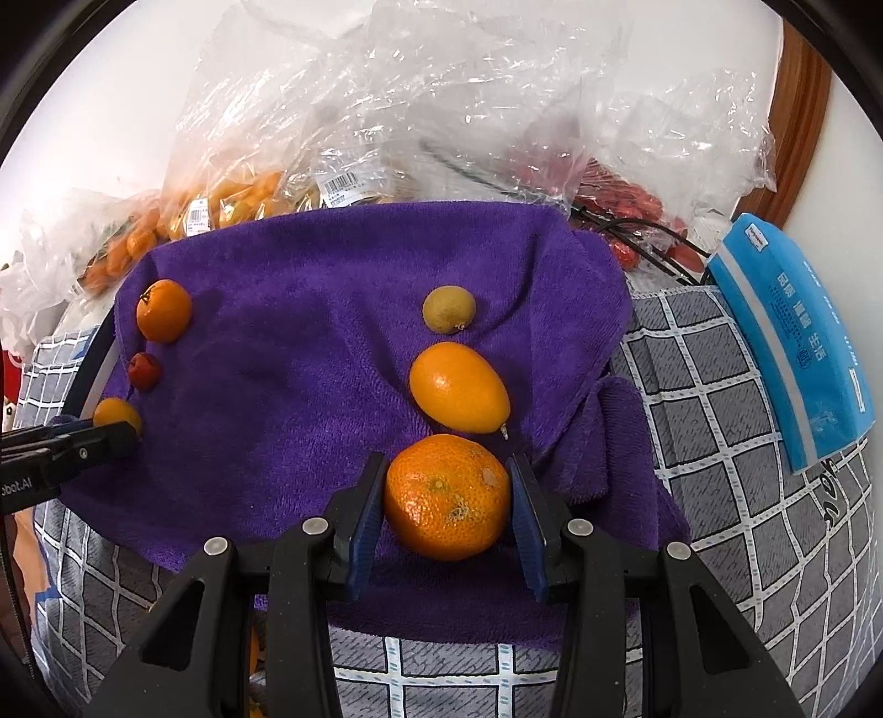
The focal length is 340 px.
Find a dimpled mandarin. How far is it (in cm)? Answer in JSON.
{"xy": [447, 496], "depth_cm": 9.3}
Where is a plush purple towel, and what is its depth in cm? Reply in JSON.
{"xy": [309, 354], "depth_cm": 16.3}
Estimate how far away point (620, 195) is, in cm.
20.7
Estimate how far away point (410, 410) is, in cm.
14.2
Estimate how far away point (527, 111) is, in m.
0.14
